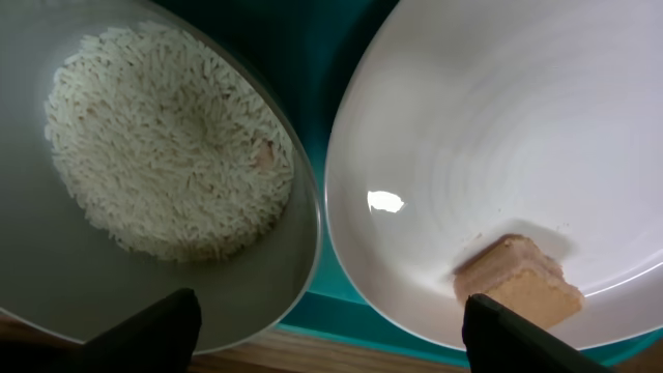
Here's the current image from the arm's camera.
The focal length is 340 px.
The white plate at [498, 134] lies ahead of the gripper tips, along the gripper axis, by 0.051 m.
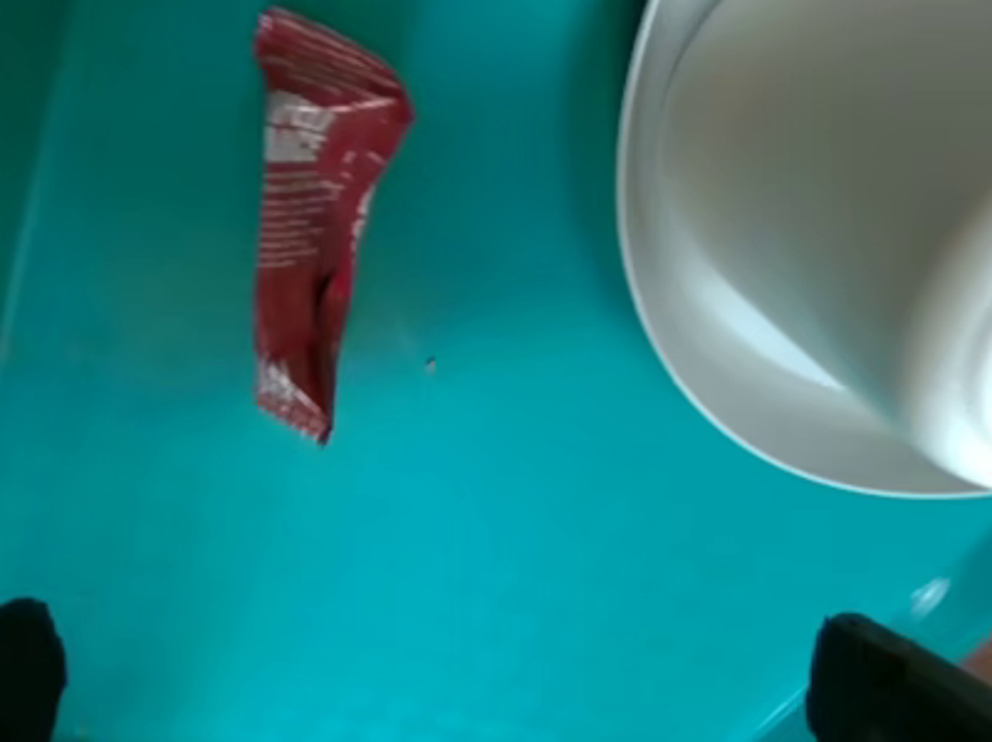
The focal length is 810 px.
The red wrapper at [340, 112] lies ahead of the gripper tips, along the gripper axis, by 0.076 m.
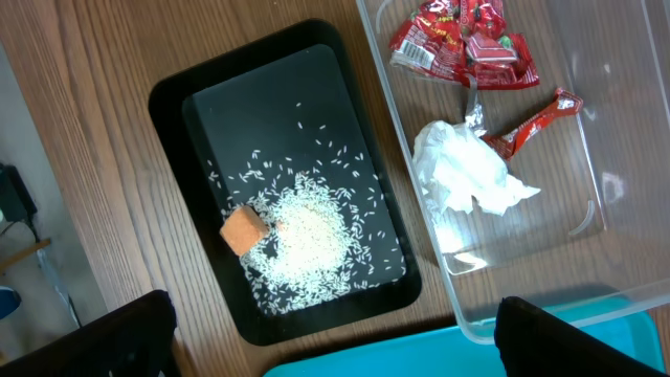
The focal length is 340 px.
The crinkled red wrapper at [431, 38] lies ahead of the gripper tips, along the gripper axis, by 0.257 m.
